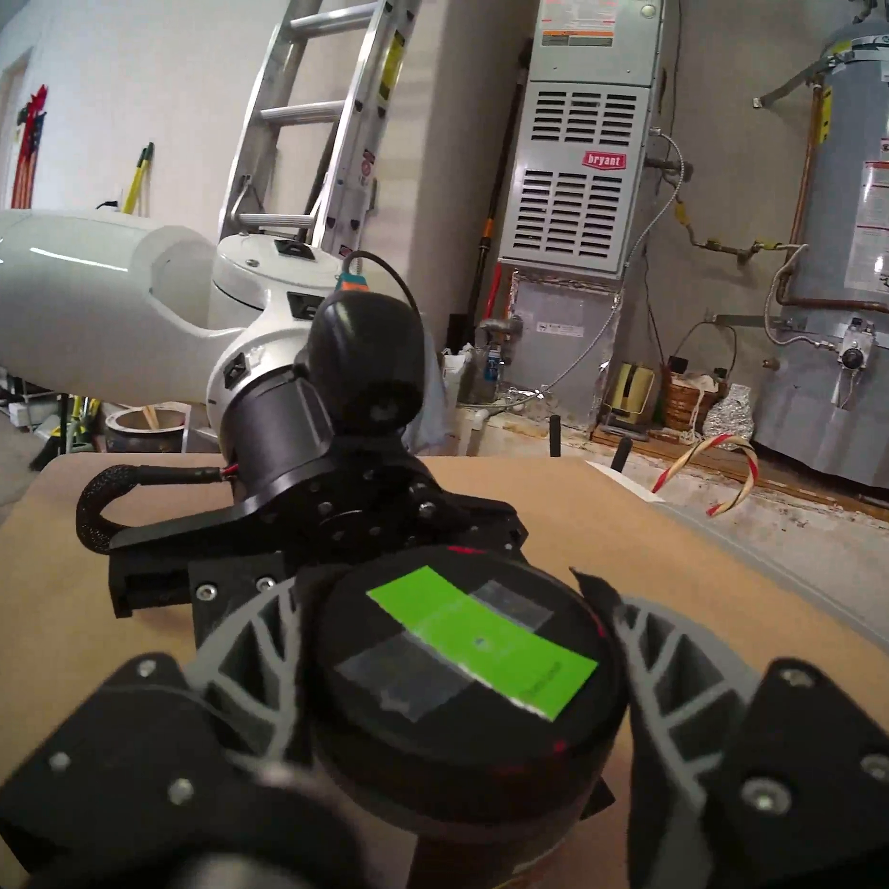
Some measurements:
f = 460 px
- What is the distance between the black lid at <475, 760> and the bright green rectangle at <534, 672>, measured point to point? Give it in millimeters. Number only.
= 23
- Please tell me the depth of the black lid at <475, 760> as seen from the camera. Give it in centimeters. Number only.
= 7.0
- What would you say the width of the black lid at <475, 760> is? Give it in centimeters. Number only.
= 5.9
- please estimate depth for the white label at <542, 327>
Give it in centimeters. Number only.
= 149.6
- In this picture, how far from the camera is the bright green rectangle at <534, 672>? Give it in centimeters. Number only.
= 8.8
